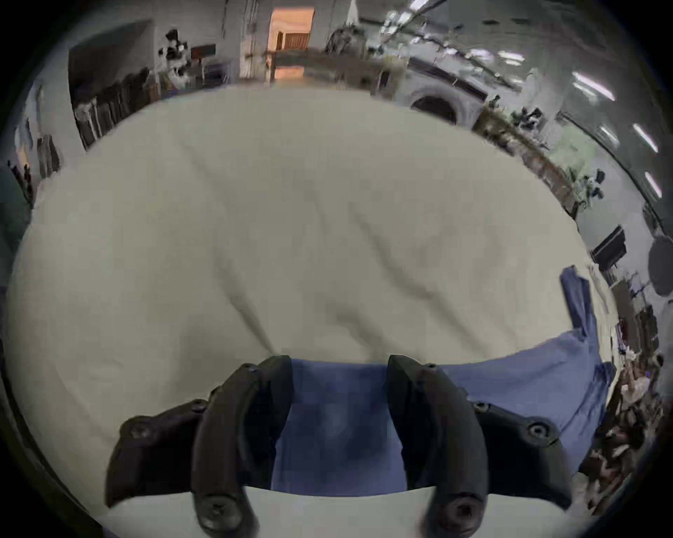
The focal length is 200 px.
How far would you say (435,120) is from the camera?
52.8 cm

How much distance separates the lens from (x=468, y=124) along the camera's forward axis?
95.0 cm

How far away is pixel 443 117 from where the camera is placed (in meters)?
0.983

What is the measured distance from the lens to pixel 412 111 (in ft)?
1.708

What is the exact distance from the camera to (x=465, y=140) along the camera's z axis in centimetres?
49.1

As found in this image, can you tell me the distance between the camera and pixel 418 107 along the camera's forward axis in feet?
3.152

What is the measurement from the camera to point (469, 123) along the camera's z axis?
3.081 ft

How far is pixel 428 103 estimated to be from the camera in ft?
3.023
